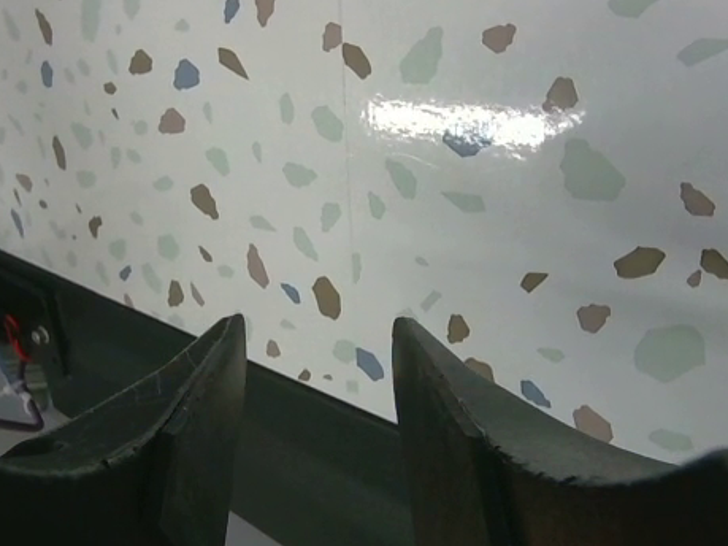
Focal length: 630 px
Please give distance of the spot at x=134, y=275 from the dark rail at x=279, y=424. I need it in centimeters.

12.2

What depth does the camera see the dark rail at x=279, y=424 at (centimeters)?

30.8

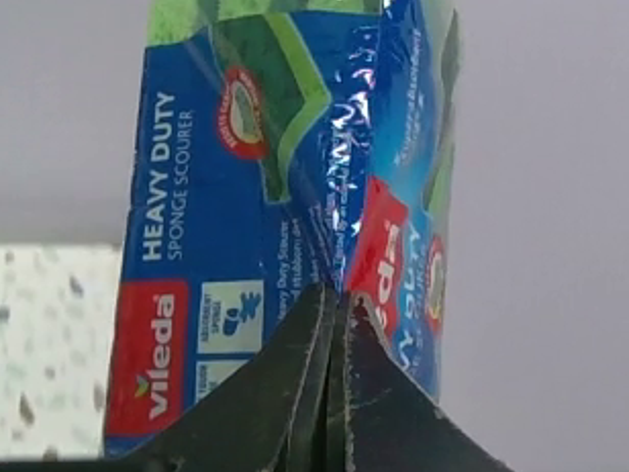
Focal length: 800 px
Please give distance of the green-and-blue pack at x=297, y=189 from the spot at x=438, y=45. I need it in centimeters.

5.0

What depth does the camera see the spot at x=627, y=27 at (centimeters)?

68.5

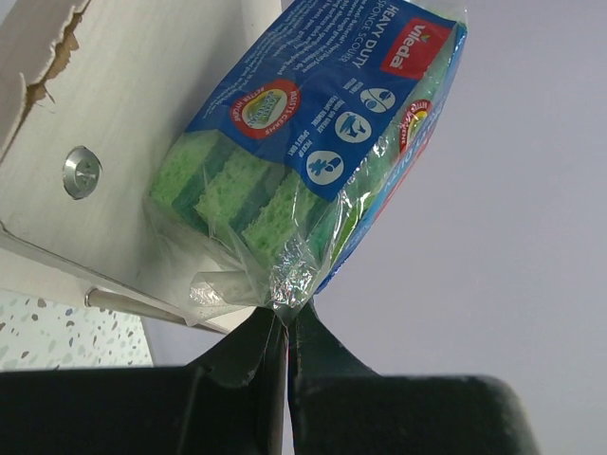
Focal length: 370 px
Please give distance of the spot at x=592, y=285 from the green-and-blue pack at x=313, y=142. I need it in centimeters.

69.5

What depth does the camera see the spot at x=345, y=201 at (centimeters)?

10.8

